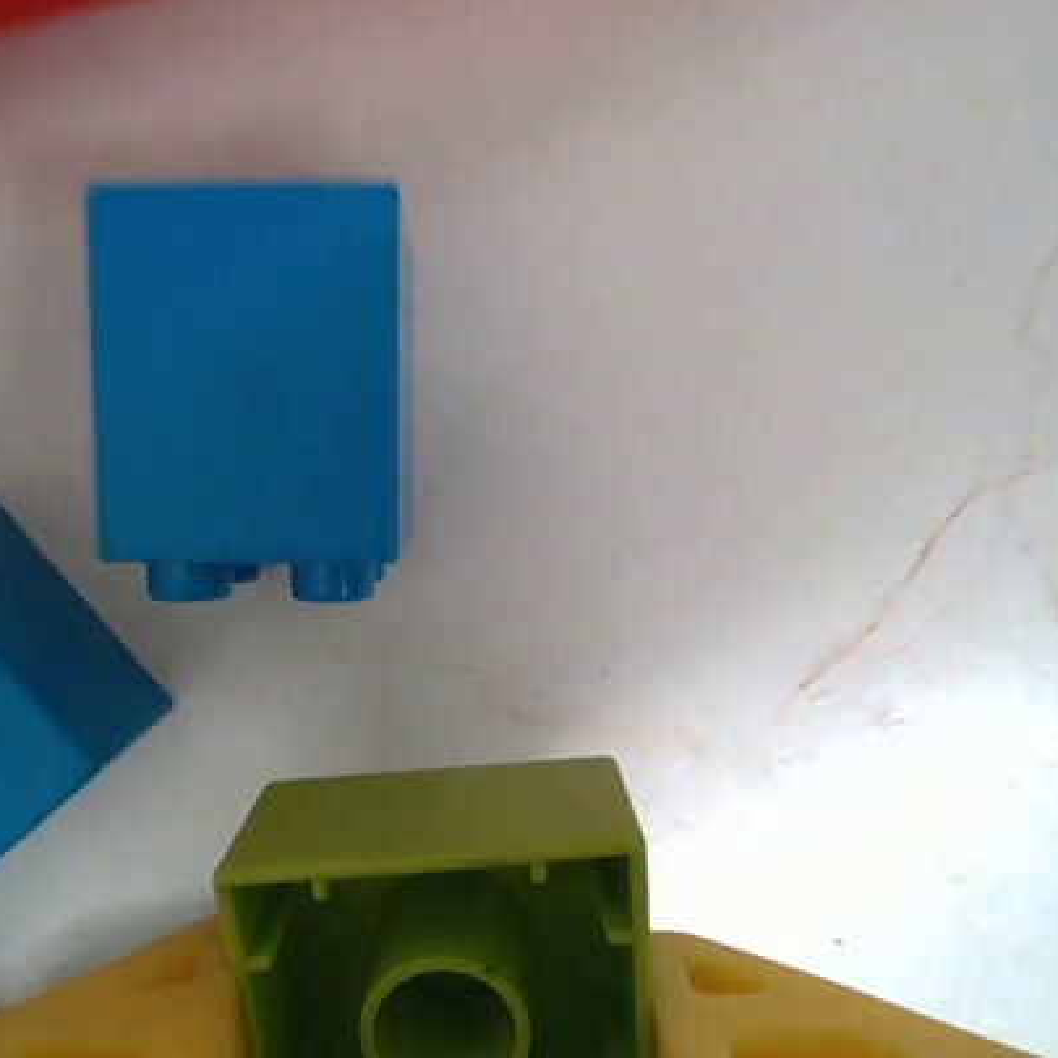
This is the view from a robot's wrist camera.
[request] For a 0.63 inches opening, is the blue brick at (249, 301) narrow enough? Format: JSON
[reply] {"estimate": false}
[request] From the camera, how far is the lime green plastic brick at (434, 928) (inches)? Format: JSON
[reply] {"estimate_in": 3.0}
